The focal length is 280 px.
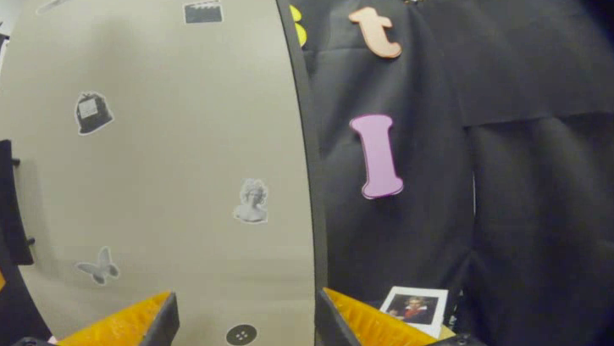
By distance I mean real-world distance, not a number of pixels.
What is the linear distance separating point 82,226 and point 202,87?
0.580 ft

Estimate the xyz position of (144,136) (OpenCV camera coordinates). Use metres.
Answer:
(-0.132, -0.039, 0.204)

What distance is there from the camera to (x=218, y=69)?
22.6 centimetres

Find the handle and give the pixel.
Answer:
[8, 203]

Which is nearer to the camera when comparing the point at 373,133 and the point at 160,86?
the point at 160,86

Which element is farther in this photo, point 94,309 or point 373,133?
point 373,133

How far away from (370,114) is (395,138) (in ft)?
0.357

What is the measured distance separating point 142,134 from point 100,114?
0.046 meters

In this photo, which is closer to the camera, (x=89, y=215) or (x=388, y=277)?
(x=89, y=215)

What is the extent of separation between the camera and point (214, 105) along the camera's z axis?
0.225 metres

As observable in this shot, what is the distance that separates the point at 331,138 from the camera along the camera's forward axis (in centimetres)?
78.6

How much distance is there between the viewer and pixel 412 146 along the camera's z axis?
81.5 centimetres

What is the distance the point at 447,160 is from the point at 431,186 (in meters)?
0.116

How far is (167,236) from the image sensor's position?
21.2 cm

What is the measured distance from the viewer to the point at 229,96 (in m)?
0.230

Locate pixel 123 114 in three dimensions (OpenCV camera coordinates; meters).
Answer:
(-0.150, -0.064, 0.196)

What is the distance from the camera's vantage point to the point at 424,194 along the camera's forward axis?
32.31 inches

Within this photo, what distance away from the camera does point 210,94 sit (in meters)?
0.224
